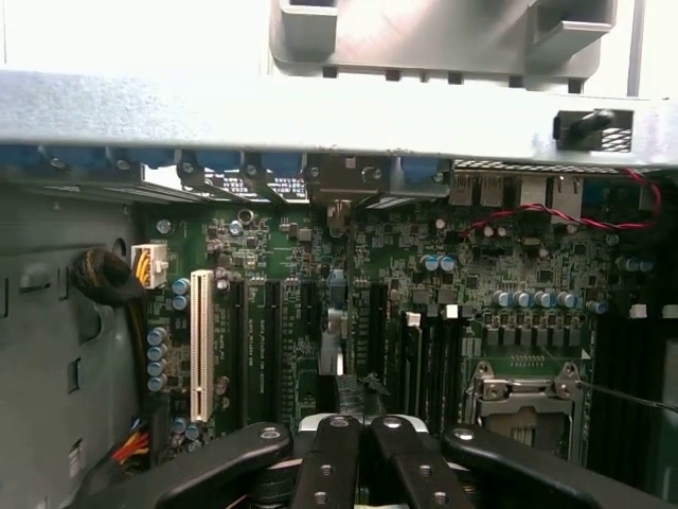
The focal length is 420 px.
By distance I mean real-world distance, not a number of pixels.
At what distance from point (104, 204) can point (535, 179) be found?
22.3 cm

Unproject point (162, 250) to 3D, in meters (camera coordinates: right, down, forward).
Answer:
(-0.099, -0.005, 0.235)

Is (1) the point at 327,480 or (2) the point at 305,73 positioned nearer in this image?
(1) the point at 327,480

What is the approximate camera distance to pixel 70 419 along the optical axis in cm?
18.4

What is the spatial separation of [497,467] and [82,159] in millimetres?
138

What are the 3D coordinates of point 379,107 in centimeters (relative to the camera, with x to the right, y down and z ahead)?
(0.9, -3.4, 9.5)

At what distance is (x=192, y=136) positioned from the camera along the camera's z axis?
9.4 centimetres

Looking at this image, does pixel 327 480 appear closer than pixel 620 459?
Yes

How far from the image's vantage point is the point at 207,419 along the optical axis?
0.777 feet

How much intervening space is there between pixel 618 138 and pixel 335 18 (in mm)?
169

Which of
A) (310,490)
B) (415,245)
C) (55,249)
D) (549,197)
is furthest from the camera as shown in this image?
(415,245)

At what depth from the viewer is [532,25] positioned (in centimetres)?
25.2

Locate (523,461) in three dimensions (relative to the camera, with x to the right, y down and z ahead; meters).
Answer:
(0.040, 0.044, 0.089)

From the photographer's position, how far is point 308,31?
23.2 centimetres

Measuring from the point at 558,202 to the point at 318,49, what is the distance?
16.4 cm

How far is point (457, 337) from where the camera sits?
25.0 centimetres

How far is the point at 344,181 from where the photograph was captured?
5.34 inches

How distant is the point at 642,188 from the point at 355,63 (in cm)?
18.1

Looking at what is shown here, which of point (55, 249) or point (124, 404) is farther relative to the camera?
point (124, 404)

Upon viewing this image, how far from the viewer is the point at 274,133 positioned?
0.309 ft

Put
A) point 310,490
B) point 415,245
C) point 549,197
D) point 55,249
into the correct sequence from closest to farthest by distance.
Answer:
point 310,490 → point 55,249 → point 549,197 → point 415,245

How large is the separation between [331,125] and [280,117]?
0.012 meters

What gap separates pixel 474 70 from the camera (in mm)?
261
